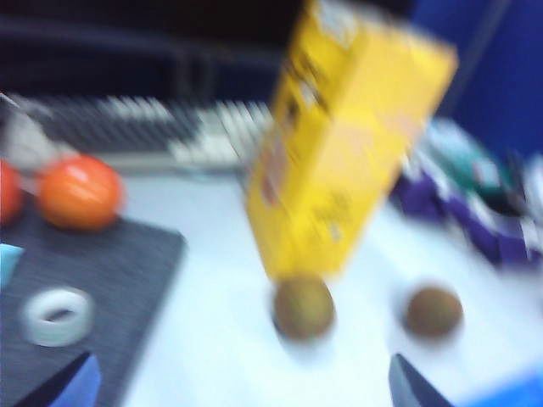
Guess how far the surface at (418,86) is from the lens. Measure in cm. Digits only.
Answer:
33.4
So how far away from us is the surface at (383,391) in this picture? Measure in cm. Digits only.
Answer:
35.9
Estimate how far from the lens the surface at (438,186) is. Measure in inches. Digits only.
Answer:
23.7
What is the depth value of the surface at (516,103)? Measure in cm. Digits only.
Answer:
84.0
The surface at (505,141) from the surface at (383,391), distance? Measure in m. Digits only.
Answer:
0.728
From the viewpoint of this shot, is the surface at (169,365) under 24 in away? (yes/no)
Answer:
yes
